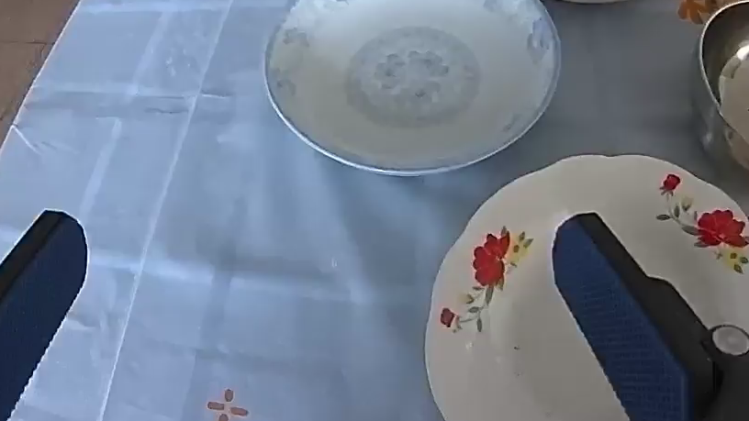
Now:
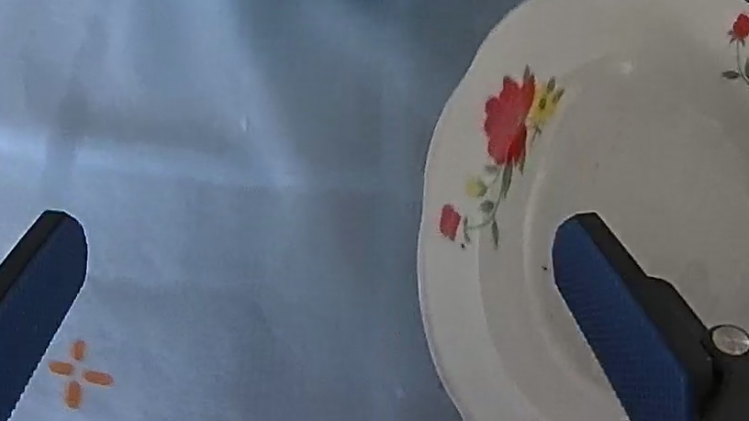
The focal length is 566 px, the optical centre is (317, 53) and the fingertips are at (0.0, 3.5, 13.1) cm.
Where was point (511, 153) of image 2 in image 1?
[492, 279]
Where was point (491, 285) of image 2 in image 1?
[476, 356]
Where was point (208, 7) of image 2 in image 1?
[313, 193]
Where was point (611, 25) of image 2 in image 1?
[567, 194]
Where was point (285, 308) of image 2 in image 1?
[356, 372]
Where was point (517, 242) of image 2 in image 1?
[498, 332]
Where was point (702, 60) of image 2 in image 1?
[640, 209]
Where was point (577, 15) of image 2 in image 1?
[541, 191]
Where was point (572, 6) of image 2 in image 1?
[539, 185]
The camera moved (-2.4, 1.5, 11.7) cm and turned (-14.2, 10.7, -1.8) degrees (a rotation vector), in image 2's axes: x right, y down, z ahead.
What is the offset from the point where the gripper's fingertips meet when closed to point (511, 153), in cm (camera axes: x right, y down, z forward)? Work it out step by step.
In image 1: (492, 279)
Lens distortion: too large to triangulate
Depth by eye ≈ 15.3 cm
Right of the camera ≈ 5.5 cm
Down from the camera ≈ 2.8 cm
Offset = (right, down, depth) - fingertips = (5.5, 2.8, 15.3) - (0.0, 3.5, 13.1) = (5.5, -0.7, 2.2) cm
Between the fingers? no
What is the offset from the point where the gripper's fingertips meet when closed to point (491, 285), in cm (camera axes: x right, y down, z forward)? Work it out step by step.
In image 1: (476, 356)
Lens distortion: too large to triangulate
Depth by eye ≈ 13.6 cm
Right of the camera ≈ 4.6 cm
Down from the camera ≈ 6.2 cm
Offset = (right, down, depth) - fingertips = (4.6, 6.2, 13.6) - (0.0, 3.5, 13.1) = (4.6, 2.7, 0.5) cm
Between the fingers? no
